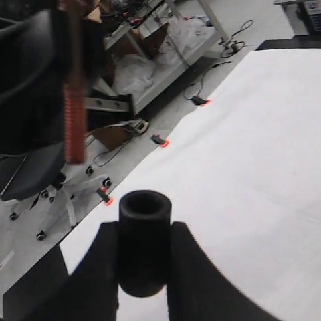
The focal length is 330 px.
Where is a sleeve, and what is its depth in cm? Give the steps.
Location: (144, 251)
Edges: (142, 297), (143, 190)
Size in pixels = √((143 - 142)² + (297 - 190)²) = 107 px
Physical size ≈ 3.5 cm
Depth = focal length · physical size / size in pixels = 330 · 3.5 / 107 = 10.8 cm
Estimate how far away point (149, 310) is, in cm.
41.1
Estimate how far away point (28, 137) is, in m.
0.15
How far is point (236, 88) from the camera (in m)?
0.64
